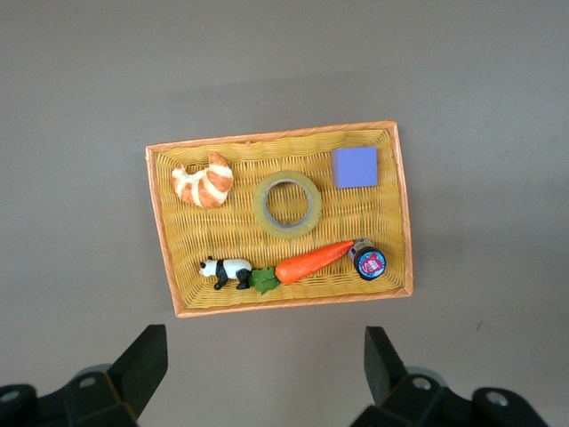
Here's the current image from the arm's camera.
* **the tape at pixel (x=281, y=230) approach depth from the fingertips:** 417 millimetres
